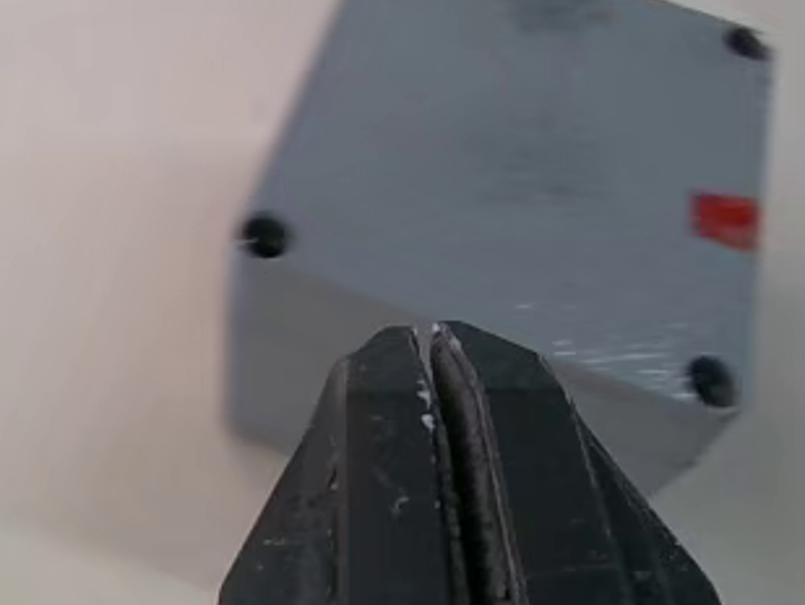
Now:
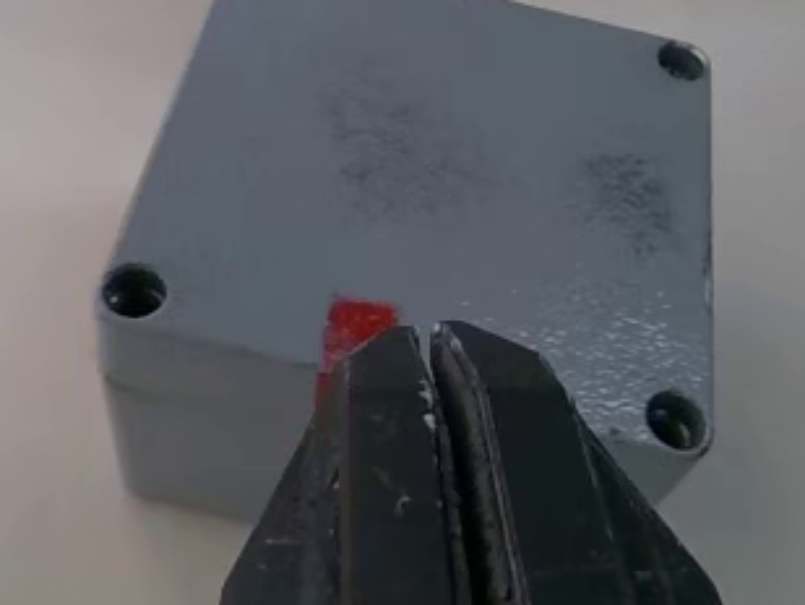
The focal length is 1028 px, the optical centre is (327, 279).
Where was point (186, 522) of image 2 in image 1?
hidden
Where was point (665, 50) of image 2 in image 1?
[737, 35]
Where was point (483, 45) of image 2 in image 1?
[578, 29]
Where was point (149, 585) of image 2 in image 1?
hidden
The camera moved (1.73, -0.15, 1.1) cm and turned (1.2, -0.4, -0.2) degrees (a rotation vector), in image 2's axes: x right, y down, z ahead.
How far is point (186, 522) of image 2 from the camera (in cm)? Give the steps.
Match in image 1: hidden, so can't triangulate
Depth by eye: about 14.5 cm
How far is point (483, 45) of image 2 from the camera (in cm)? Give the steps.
Match in image 1: (578, 29)
Lens distortion: small
With the camera's turn undone = (578, 29) rotated by (-1.2, 0.4, 0.2) degrees = (585, 52)
Disparity in x = 585 - 483 = 102 px
Pixels from centre = 585 - 327 = 258 px
Depth = (focal length * move right - pixels from centre * move ahead) / disparity = (1028 * 1.73 - 258 * 1.1) / 102 = (1778.44 - 283.8) / 102 = 1494.64 / 102 = 14.7 cm
